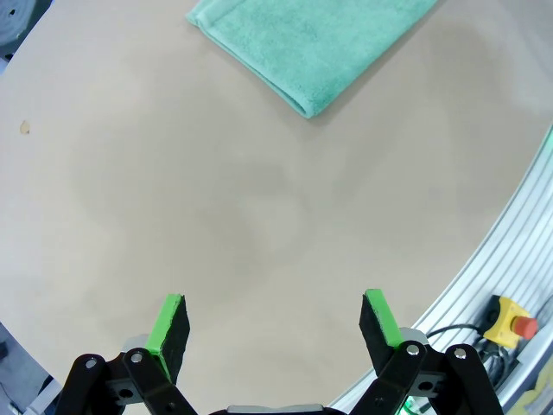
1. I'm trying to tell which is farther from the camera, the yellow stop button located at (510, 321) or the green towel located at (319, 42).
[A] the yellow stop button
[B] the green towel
A
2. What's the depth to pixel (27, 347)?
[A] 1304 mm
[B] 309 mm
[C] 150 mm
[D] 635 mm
B
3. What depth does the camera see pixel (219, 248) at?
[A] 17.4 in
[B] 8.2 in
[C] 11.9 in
C
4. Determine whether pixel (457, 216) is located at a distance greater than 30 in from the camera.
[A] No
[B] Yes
A
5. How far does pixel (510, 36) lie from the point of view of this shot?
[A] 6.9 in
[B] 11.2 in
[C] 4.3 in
B
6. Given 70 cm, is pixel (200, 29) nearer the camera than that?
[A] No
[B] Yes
B
